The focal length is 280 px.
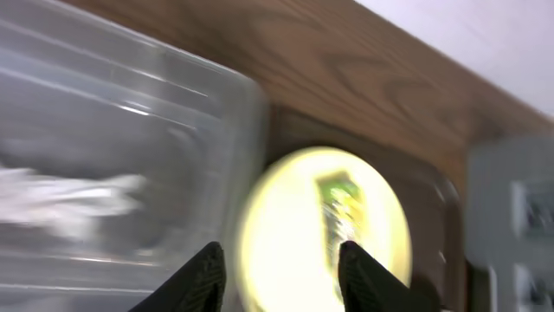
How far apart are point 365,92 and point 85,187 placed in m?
0.30

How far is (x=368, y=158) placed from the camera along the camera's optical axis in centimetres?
32.0

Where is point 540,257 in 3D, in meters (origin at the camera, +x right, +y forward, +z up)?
(0.278, 0.296, -0.107)

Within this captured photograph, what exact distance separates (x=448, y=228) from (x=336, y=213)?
0.18 meters

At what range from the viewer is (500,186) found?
1.144ft

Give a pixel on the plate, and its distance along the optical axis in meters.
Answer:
(286,225), 0.259 meters

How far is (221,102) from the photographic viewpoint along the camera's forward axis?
255 mm

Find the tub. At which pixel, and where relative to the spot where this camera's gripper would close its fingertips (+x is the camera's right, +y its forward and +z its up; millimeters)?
[112,156], offset (-124, 115, 34)

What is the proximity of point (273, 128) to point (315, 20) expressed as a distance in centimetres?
14.8

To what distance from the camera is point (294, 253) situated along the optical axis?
10.14 inches

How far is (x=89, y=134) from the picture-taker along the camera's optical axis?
0.21 meters

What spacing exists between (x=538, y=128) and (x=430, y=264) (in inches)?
15.44

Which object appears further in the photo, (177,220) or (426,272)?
(426,272)

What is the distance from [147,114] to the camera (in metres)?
0.23

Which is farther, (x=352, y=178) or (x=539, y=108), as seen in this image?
(x=539, y=108)

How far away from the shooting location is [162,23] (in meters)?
0.25

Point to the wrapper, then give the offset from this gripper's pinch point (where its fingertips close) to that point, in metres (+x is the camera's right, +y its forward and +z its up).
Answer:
[340, 204], offset (0.063, 0.189, -0.014)

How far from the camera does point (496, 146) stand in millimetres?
371

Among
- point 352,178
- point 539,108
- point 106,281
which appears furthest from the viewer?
point 539,108

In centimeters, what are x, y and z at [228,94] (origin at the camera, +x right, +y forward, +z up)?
(-4.7, 26.0, 5.7)
